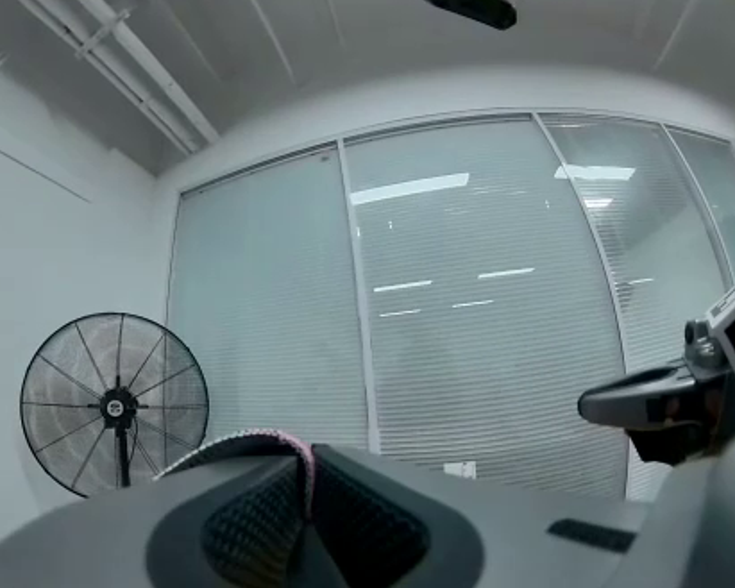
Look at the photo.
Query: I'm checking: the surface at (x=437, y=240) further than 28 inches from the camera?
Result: yes
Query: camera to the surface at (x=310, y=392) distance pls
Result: 40.4 inches
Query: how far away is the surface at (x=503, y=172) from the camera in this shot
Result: 48.4 inches
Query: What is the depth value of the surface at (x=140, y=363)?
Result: 32.2 inches
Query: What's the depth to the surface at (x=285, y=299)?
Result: 45.4 inches
